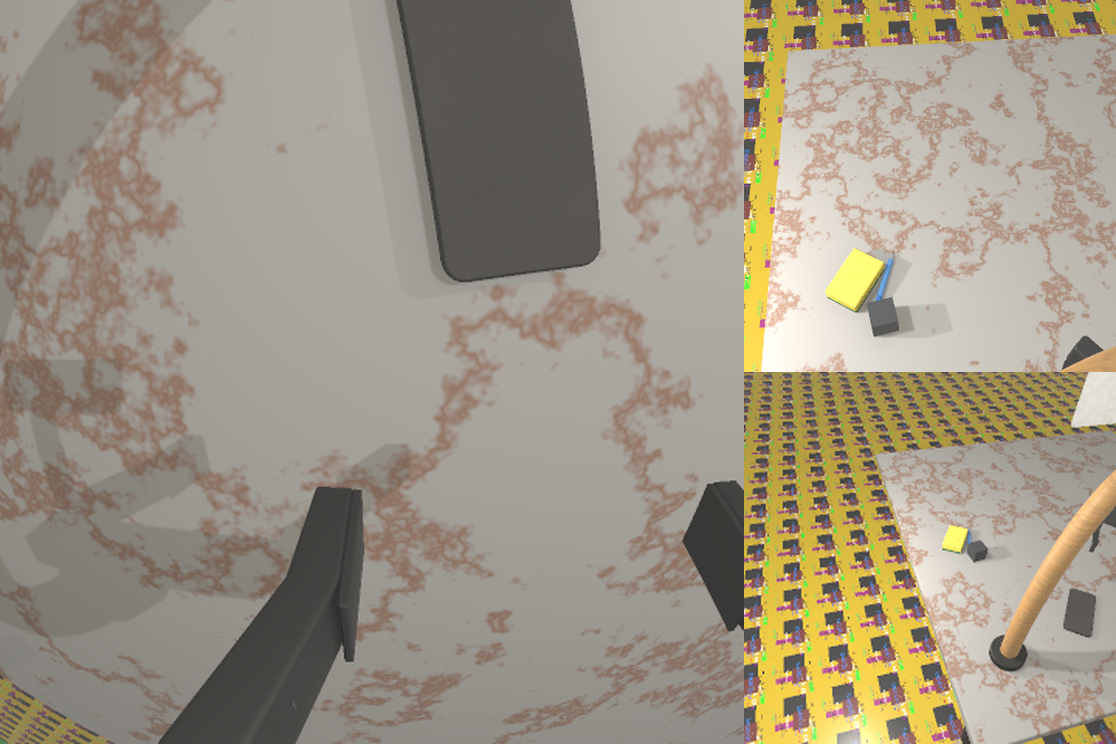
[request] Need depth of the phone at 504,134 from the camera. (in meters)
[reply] Around 0.186 m.
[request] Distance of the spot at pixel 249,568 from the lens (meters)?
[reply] Roughly 0.304 m from the viewpoint.
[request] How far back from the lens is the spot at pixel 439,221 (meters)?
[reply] Somewhere near 0.204 m.
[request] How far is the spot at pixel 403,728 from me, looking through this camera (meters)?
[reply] About 0.395 m.
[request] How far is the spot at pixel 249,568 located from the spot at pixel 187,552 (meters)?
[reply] The distance is about 0.042 m.
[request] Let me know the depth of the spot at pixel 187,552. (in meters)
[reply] Somewhere near 0.302 m.
